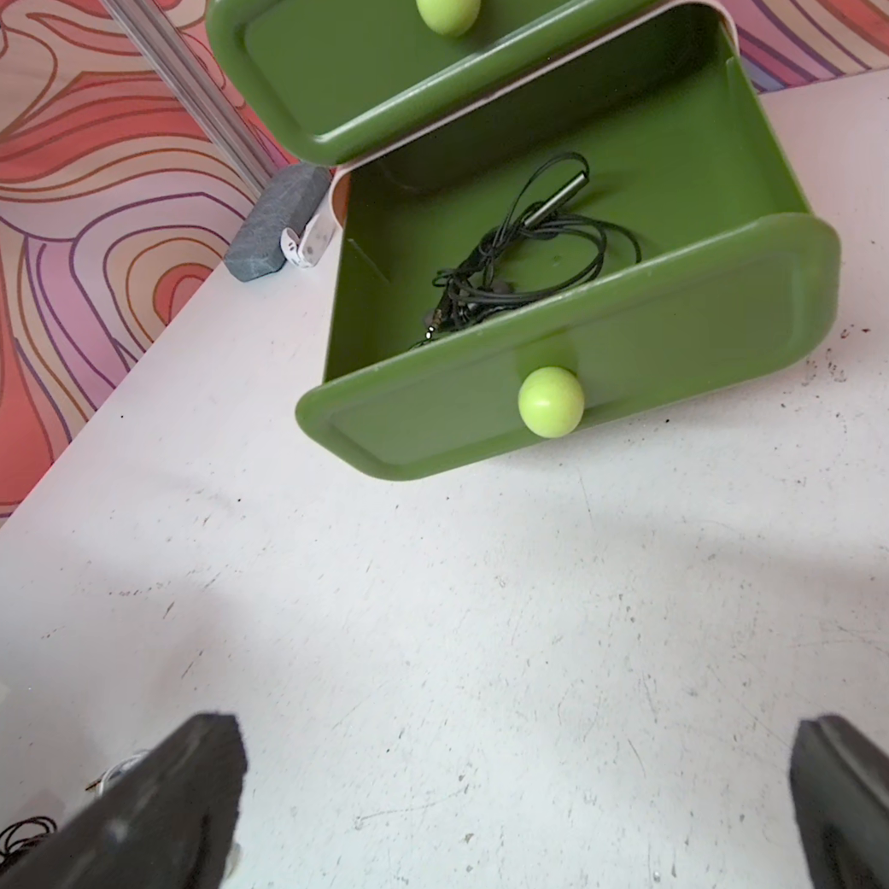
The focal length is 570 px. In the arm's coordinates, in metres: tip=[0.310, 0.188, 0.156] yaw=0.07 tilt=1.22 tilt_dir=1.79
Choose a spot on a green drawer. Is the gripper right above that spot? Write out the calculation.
Green drawer: at (687, 322)
Spot straight below the gripper: (693, 866)
Offset right in the picture ~ 0.042 m
Offset up in the picture ~ 0.128 m
Picture right, in the arm's axes = (cos(yaw), sin(yaw)) = (cos(0.07), sin(0.07)) = (0.998, 0.070)
Picture up, in the arm's axes = (-sin(yaw), cos(yaw)) = (-0.070, 0.998)
Move = offset right * picture right + offset up * picture up = 0.042 * (0.998, 0.070) + 0.128 * (-0.070, 0.998) = (0.033, 0.131) m
Goal = tip + move = (0.310, 0.188) + (0.033, 0.131) = (0.343, 0.319) m
Length of the move = sqrt(0.033**2 + 0.131**2) = 0.135 m
Lined up (within 0.02 m)? 0.135 >= 0.02, so no
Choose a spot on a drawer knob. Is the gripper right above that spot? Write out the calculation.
Drawer knob: at (551, 393)
Spot straight below the gripper: (693, 866)
Offset right in the picture ~ -0.010 m
Offset up in the picture ~ 0.120 m
Picture right, in the arm's axes = (cos(yaw), sin(yaw)) = (cos(0.07), sin(0.07)) = (0.998, 0.070)
Picture up, in the arm's axes = (-sin(yaw), cos(yaw)) = (-0.070, 0.998)
Move = offset right * picture right + offset up * picture up = -0.010 * (0.998, 0.070) + 0.120 * (-0.070, 0.998) = (-0.018, 0.119) m
Goal = tip + move = (0.310, 0.188) + (-0.018, 0.119) = (0.292, 0.307) m
Length of the move = sqrt((-0.018)**2 + 0.119**2) = 0.120 m
Lined up (within 0.02 m)? 0.120 >= 0.02, so no
